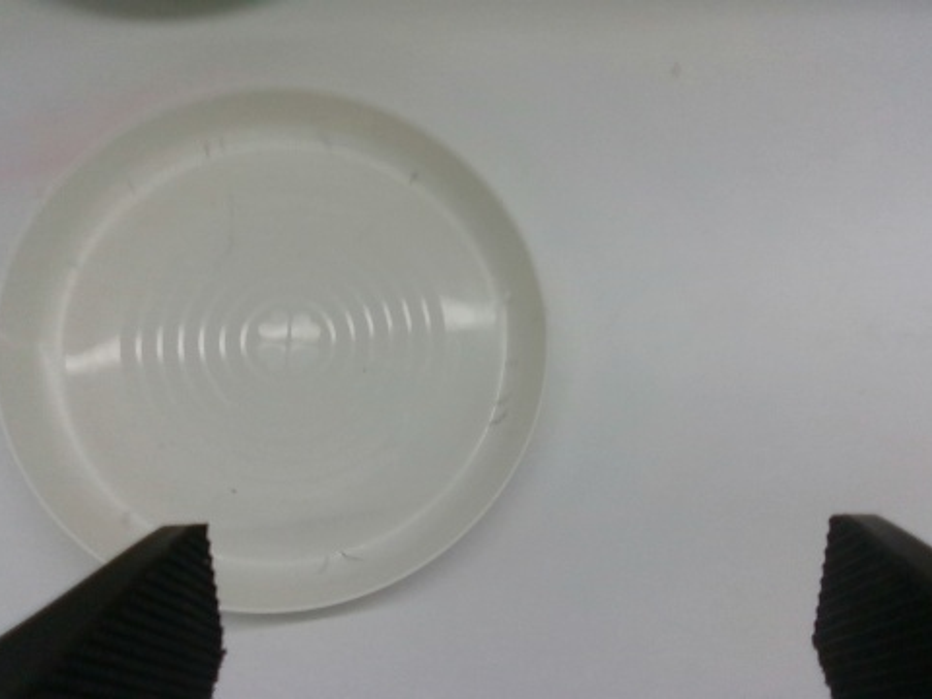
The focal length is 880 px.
<question>Locate an off-white bowl and estimate the distance from the camera (centimeters). (Use N/A if it's out of view.)</question>
<answer>(270,348), 30.9 cm</answer>
